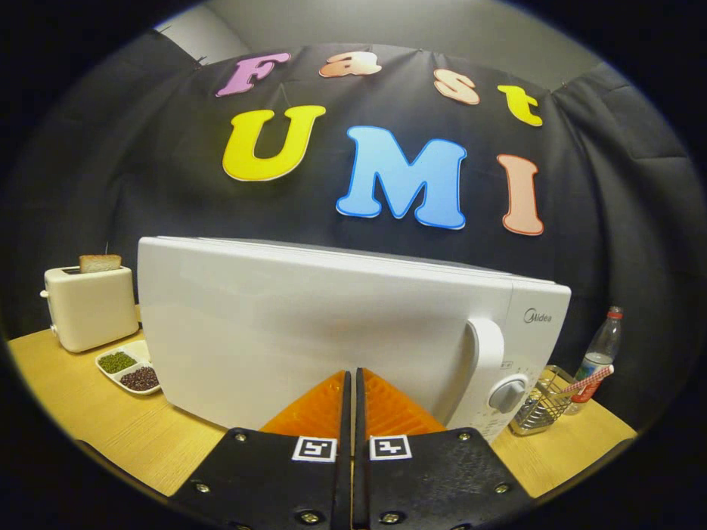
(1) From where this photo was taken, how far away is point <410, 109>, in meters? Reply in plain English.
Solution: Depth: 0.603 metres.
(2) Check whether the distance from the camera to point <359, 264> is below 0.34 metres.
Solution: yes
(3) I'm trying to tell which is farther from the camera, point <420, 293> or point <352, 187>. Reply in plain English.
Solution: Point <352, 187> is farther.
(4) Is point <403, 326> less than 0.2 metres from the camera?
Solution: yes
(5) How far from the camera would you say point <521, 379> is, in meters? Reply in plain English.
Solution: That's 0.149 metres.
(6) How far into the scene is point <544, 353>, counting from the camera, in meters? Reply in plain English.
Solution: It's 0.148 metres away.
